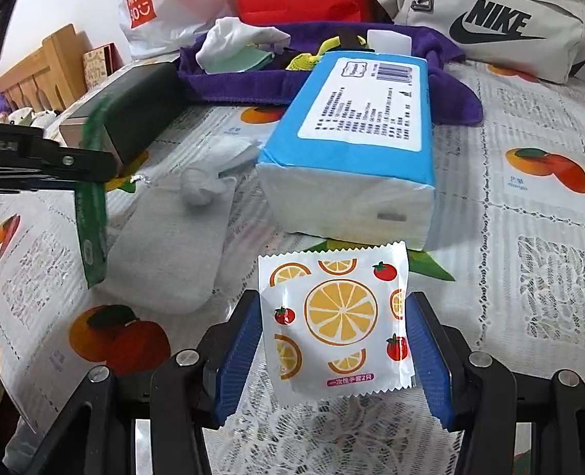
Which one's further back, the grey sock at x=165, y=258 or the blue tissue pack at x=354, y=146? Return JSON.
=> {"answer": "grey sock"}
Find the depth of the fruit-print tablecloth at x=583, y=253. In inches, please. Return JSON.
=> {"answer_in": 5.6}
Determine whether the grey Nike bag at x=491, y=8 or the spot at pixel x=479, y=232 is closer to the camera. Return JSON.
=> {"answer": "spot at pixel x=479, y=232"}
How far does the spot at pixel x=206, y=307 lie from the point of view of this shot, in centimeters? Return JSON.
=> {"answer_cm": 16.8}
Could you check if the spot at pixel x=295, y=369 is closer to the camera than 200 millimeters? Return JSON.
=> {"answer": true}
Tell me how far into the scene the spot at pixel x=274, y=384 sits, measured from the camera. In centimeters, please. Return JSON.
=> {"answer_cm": 11.1}
